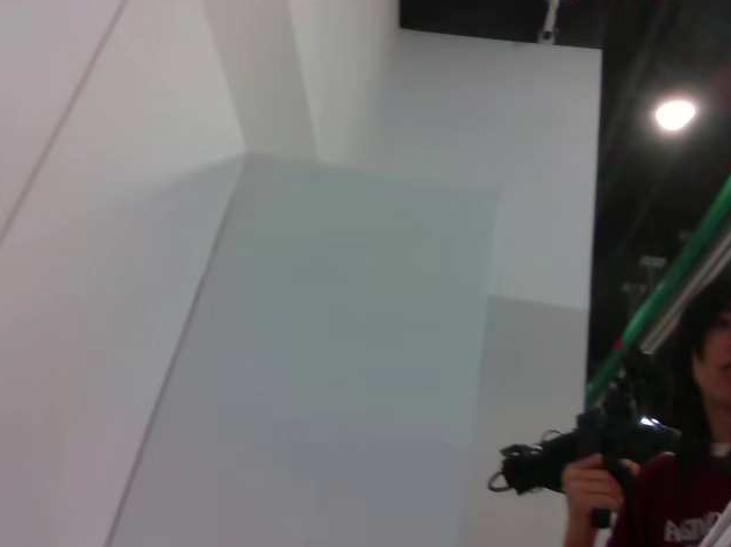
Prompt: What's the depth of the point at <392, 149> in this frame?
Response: 221.0 cm

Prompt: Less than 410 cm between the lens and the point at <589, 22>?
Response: yes

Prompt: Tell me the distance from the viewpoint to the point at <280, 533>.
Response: 78.7 cm

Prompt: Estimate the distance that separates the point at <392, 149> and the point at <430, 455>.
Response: 149.7 cm

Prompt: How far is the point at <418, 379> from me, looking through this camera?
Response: 88.4 cm

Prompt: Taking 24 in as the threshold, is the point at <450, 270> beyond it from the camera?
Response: yes

